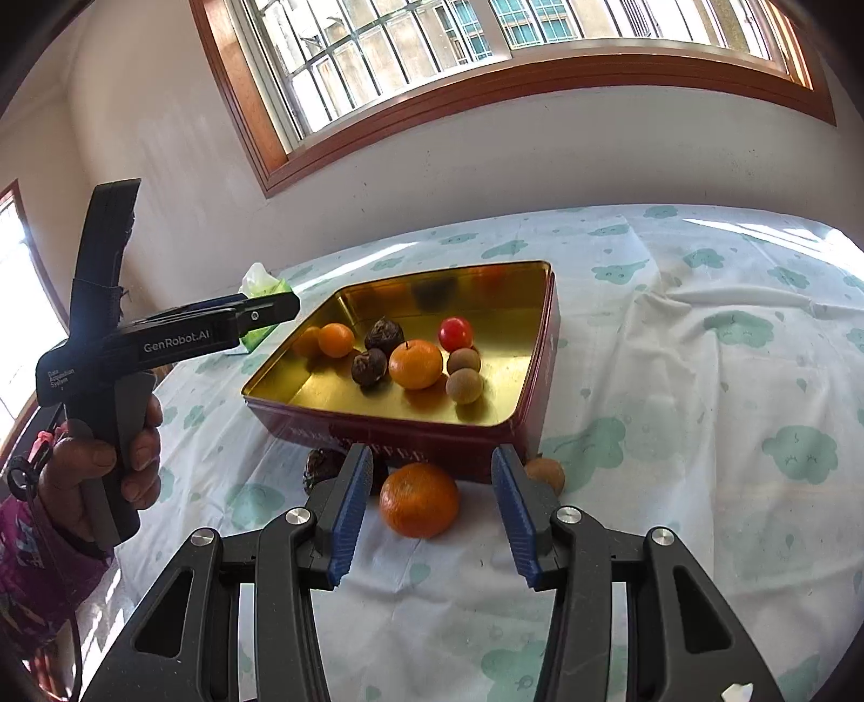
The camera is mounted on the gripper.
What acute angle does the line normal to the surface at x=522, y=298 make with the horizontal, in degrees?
1 degree
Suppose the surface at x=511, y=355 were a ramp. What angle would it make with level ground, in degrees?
1 degree
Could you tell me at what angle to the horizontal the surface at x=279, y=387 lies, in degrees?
89 degrees
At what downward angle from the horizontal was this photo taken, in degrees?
34 degrees
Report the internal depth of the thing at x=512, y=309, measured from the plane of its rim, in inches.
1.9 in
